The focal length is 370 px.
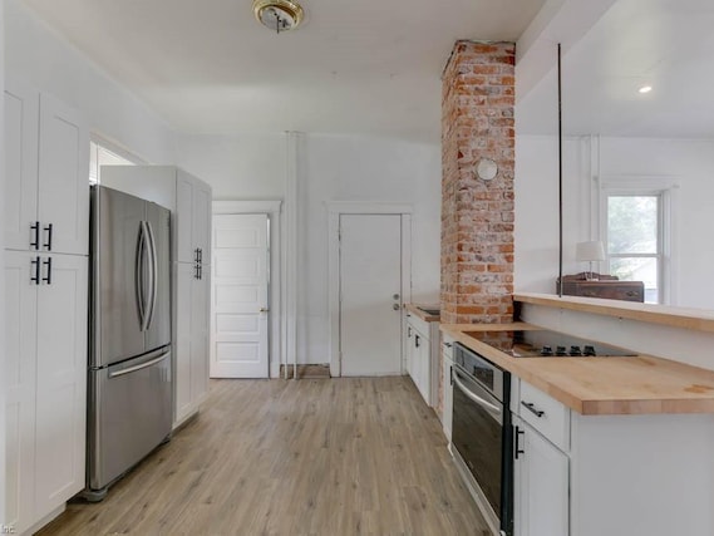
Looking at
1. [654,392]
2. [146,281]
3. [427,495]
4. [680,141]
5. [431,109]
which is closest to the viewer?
[654,392]

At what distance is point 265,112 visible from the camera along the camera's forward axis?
158 inches

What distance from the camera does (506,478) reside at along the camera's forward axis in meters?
1.54

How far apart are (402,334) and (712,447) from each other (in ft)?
11.6

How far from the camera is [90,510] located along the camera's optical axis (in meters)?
2.13

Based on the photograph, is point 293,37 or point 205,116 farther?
point 205,116

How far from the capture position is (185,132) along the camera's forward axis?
463cm

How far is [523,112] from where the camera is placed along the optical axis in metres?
3.96

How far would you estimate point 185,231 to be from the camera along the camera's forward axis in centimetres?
313

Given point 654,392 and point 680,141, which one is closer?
point 654,392

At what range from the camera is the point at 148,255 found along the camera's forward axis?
2.60 meters

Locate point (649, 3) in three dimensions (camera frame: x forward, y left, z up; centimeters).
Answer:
(227, -184, 166)

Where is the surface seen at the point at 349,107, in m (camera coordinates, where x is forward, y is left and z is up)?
(3.82, 0.07, 1.65)

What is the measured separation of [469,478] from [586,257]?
323 centimetres

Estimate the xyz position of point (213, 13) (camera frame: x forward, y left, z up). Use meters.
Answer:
(2.46, 0.93, 1.66)

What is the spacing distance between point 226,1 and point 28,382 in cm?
239

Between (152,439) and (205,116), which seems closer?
(152,439)

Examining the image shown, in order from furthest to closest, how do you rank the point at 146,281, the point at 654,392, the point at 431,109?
the point at 431,109
the point at 146,281
the point at 654,392

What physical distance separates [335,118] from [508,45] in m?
1.98

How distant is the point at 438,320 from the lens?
3088 mm

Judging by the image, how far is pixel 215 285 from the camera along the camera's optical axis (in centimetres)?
459

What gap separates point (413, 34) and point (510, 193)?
51.9 inches

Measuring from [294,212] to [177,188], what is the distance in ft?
5.48
